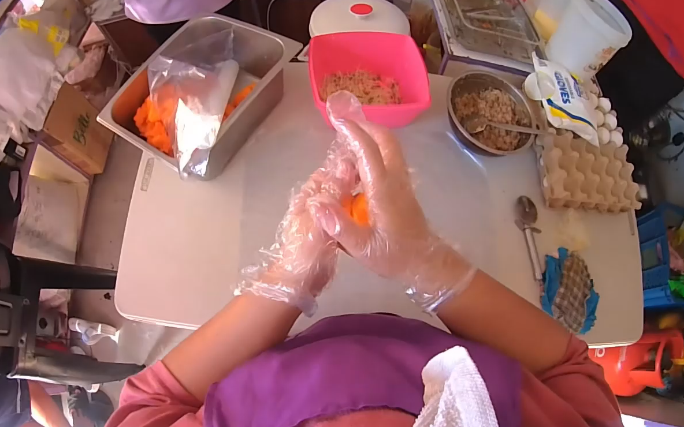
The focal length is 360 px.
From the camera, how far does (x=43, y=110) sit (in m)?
0.94

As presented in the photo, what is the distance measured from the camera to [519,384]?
221mm

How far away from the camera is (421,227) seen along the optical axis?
294 millimetres

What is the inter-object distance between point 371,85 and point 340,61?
0.09 meters

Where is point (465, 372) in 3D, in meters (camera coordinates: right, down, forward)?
(0.062, 0.075, 0.153)

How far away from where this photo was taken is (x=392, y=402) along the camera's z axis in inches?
6.82

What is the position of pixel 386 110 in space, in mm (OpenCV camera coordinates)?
(88, -201, 667)

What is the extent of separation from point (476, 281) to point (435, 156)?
474mm

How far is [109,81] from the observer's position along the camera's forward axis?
4.684ft

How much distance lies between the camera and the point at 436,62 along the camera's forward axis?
2.939ft

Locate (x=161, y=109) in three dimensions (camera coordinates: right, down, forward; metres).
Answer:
(-0.311, -0.195, 0.553)

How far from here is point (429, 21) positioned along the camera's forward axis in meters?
1.04

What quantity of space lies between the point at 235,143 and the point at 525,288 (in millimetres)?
630

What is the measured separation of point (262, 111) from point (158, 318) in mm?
456

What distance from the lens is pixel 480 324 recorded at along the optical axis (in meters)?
0.29

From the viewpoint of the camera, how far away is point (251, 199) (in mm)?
646
